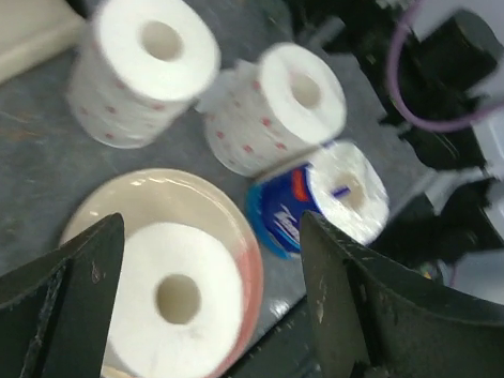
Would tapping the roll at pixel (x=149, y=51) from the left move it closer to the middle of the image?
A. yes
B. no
A
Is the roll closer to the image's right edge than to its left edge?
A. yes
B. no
B
